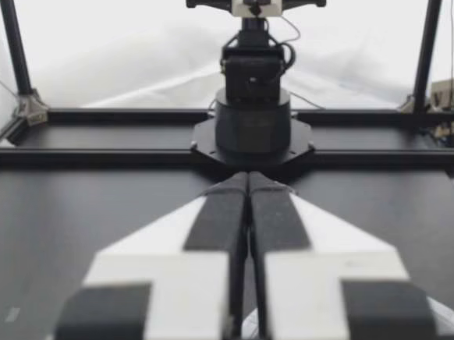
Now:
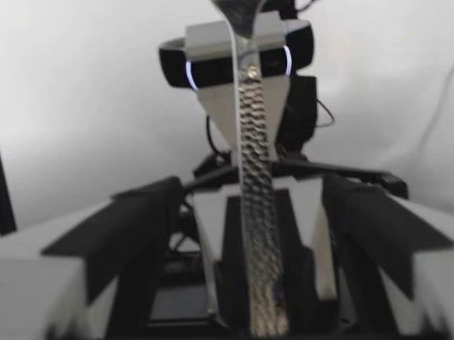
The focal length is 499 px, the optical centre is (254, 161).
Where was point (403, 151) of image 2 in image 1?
[352, 42]
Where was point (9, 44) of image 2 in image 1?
out of view
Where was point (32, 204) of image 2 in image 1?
[39, 67]
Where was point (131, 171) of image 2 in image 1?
[124, 43]
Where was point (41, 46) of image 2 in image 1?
out of view
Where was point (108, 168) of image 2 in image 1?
[105, 39]
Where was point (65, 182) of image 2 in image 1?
[67, 50]
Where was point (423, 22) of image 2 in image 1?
out of view
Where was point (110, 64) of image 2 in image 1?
out of view
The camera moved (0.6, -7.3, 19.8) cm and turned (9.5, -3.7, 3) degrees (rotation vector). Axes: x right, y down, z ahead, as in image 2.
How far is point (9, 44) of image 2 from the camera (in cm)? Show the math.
Same point in image 1: out of view, so can't triangulate
Estimated depth ~ 79.8 cm
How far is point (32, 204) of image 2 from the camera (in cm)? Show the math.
Same point in image 1: (39, 67)
Lens distortion: small
With the camera's turn undone = (39, 67) rotated by (-9.5, 3.7, -3) degrees = (77, 162)
Disparity in x = 77 - 32 = 45 px
Pixels from centre = 77 - 254 = -177 px
Depth = (focal length * move right - pixels from centre * move ahead) / disparity = (499 * 0.6 - (-177) * 19.8) / 45 = (299.4 - (-3504.6)) / 45 = 3804 / 45 = 84.5 cm
